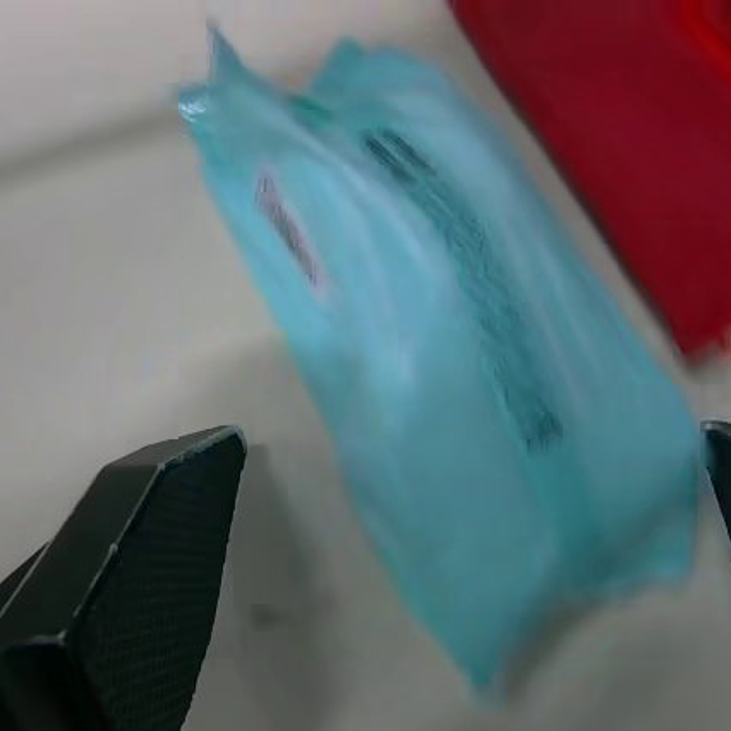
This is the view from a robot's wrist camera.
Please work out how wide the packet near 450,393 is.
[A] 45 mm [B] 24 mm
A
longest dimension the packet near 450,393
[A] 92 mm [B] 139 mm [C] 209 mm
A
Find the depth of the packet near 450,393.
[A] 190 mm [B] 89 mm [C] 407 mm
B
